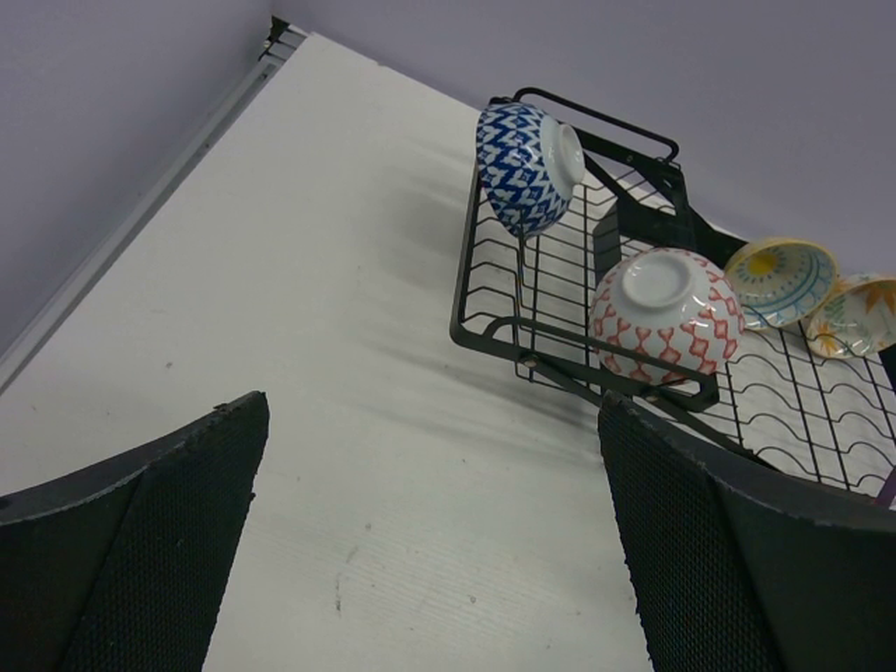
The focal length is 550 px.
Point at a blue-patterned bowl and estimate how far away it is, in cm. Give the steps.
Pixel: (529, 160)
Opposite edges: (526, 104), (536, 234)
Span in pixels = sqrt((536 - 526)**2 + (234 - 104)**2) = 130 px
Physical span ~ 10.1 cm
Distance from the camera = focal length * physical span / span in pixels = 550 * 10.1 / 130 = 42.7 cm
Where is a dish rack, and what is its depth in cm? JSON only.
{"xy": [809, 416], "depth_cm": 57.7}
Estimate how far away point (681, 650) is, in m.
0.097
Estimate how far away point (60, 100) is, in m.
0.398
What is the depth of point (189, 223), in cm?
48.1
